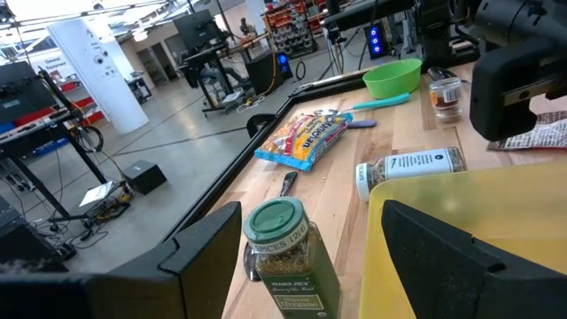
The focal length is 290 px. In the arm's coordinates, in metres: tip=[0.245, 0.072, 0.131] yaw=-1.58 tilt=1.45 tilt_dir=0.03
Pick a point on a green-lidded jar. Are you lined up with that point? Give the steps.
Green-lidded jar: pixel (283, 252)
Going straight down, the gripper lands: below the image
Offset right in the image ≈ -0.040 m
Offset up in the image ≈ 0.061 m
Image right, in the arm's axes = (cos(yaw), sin(yaw)) = (cos(-1.58), sin(-1.58)) = (-0.009, -1.000)
Image up, in the arm's axes = (-sin(yaw), cos(yaw)) = (1.000, -0.009)
Move = offset right * image right + offset up * image up = -0.040 * (-0.009, -1.000) + 0.061 * (1.000, -0.009) = (0.061, 0.039) m
Target = tip + move = (0.245, 0.072) + (0.061, 0.039) = (0.306, 0.111) m
Distance to move = sqrt(0.061^2 + 0.039^2) = 0.072 m
Lined up (within 0.02 m)? 0.072 >= 0.02, so no
